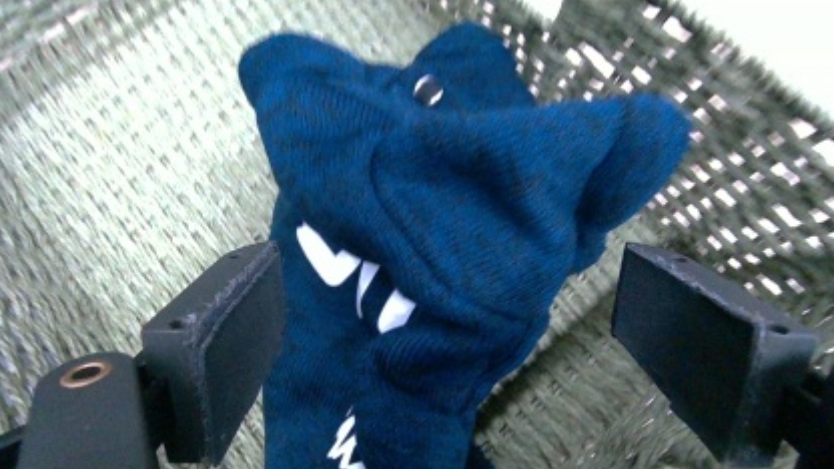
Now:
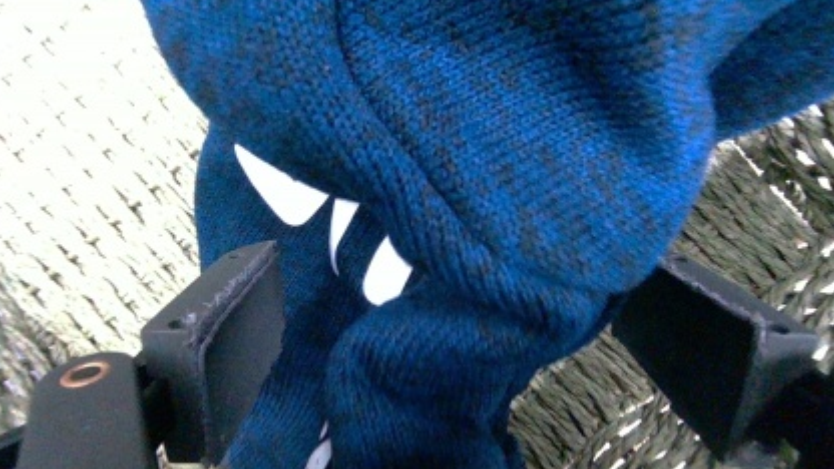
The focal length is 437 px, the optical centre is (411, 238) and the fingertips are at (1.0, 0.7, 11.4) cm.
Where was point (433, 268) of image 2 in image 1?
[416, 297]
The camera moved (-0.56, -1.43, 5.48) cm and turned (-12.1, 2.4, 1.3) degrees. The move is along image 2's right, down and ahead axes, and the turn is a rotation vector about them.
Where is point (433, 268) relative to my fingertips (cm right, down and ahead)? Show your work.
Match in image 1: (416, 297)
Lens distortion: small
With the camera's turn undone = (416, 297) rotated by (12.1, -2.4, -1.3) degrees = (398, 204)
Parallax in y = 204 − 268 = -64 px
Pixels from centre = 204 − 238 = -34 px
Depth = (focal length × move down − pixels from centre × move ahead) ÷ parallax = (437 × (-1.43) − (-34) × 5.48) ÷ (-64) = (-624.91 − (-186.32)) ÷ (-64) = -438.59 ÷ (-64) = 6.9 cm
Right of the camera = (x − centre x) × depth ÷ focal length = (433 − 411) × 6.9 ÷ 437 = 0.3 cm
Down from the camera = (y − centre y) × depth ÷ focal length = (268 − 238) × 6.9 ÷ 437 = 0.5 cm
Offset = (right, down, depth) − fingertips = (0.3, 0.5, 6.9) − (1.0, 0.7, 11.4) = (-0.7, -0.2, -4.5) cm
Would closing now pinch that exact spot? maybe
